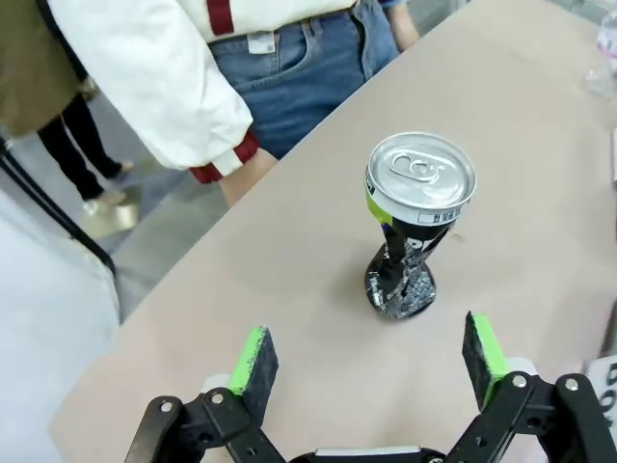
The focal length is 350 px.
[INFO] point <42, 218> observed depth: 37.5 inches
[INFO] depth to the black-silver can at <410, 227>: 6.2 inches
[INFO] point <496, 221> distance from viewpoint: 11.3 inches
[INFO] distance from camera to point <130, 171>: 65.6 inches
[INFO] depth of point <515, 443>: 7.4 inches
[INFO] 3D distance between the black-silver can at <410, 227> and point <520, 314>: 6.3 inches
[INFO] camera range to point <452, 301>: 10.1 inches
